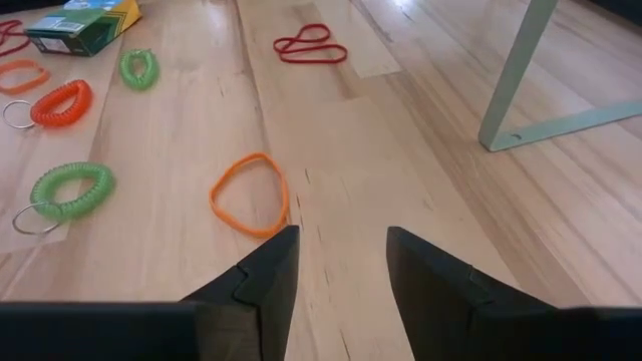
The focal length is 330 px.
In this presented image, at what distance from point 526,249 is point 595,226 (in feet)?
0.156

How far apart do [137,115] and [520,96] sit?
0.325m

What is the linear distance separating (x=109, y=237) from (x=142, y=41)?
26.3 centimetres

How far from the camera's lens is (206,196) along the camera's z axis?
0.220 metres

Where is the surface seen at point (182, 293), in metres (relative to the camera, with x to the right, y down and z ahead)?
(-0.075, 0.061, 0.178)

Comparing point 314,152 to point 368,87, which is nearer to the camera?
point 314,152

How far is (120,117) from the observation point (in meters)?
0.280

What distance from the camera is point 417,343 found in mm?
81

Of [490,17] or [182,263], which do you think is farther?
[490,17]

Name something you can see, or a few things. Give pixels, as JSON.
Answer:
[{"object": "orange rubber band", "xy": [249, 194]}]

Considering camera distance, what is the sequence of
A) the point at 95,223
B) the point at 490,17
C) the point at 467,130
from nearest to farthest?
the point at 95,223 < the point at 467,130 < the point at 490,17

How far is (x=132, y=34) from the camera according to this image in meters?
0.378

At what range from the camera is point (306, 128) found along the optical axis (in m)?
0.257

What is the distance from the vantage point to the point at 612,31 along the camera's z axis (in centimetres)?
32.3

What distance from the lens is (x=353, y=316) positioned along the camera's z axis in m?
0.165

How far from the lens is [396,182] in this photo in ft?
0.716

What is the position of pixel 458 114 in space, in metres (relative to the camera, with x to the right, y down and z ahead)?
(0.112, -0.055, 0.258)

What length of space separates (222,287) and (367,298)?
12.2 cm
